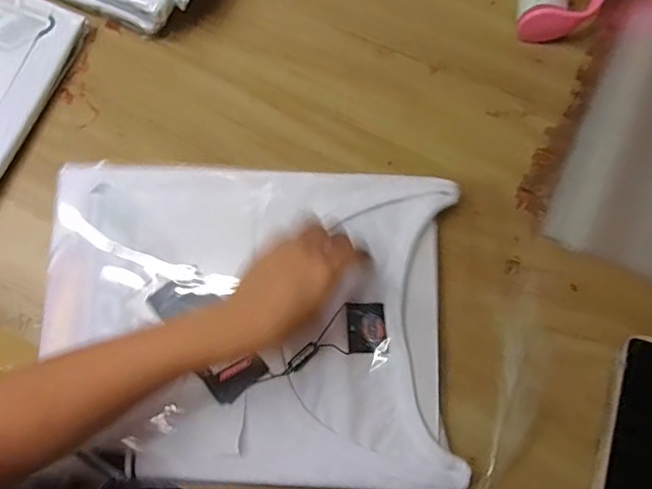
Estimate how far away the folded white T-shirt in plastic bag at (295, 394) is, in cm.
42.6
